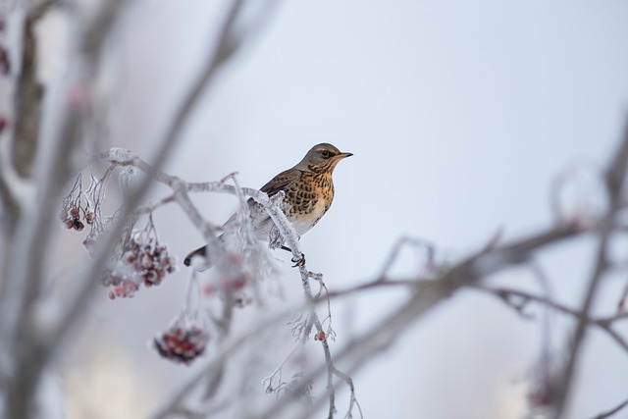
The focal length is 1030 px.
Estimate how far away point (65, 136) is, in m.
0.780
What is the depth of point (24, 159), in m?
0.934
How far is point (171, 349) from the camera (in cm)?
100.5
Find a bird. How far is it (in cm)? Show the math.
Position in the image: (297, 197)
Edges: (199, 268), (352, 154)
Apparent span = √((352 − 199)² + (268 − 154)²) = 191 px
True span ≈ 25.3 cm
Distance from the camera = focal length × true span / apparent span = 1030 × 25.3 / 191 = 136.4 cm
